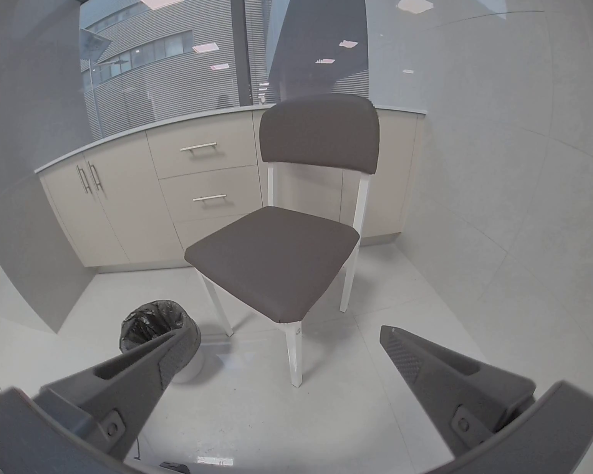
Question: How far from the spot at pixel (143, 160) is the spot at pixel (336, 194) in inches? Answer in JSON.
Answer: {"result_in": 34.9}

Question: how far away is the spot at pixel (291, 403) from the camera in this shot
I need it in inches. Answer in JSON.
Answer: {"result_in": 21.0}

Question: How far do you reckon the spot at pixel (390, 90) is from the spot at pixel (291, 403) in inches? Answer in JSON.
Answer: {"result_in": 61.0}

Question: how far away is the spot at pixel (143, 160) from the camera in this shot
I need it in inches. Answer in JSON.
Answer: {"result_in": 26.6}

